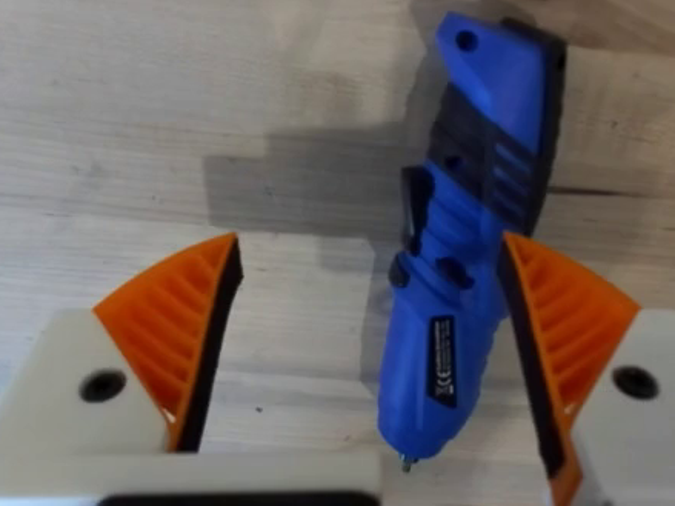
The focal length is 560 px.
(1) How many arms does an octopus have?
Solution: An octopus has eight arms.
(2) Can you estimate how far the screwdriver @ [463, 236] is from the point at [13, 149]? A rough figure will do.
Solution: Around 19cm
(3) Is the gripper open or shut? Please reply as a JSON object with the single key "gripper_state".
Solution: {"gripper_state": "open"}
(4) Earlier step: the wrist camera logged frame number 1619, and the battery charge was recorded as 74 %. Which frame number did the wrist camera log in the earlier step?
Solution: The wrist camera logged frame number 1619.
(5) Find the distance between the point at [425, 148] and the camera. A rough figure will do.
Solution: Around 23cm
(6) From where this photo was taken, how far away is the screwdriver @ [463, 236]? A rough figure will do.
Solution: Around 21cm
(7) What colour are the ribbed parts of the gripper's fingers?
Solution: The ribbed parts of the gripper's fingers are orange.
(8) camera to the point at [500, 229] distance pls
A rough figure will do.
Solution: Around 20cm
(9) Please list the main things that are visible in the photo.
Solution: The photo shows a cordless screwdriver, a wooden surface and the two fingers of a gripper.
